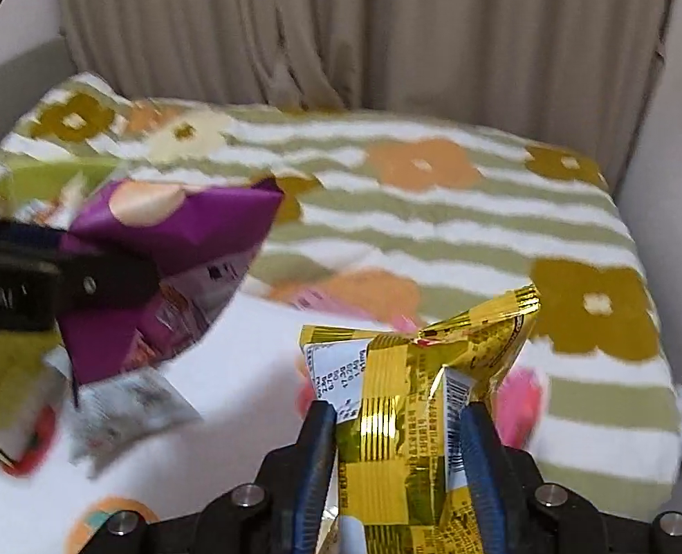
checking depth order, the spot at pixel column 487, row 444 or the spot at pixel column 122, row 78 nearer the camera? -> spot at pixel column 487, row 444
How far is the spot at pixel column 490, row 438 to the spot at pixel column 533, row 507, in centimeters? A rough figure will do. Leave out the unit. -> 3
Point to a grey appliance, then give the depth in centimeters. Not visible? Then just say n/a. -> n/a
Locate the gold snack packet with one point. Not visible? Then just say n/a. -> column 422, row 458
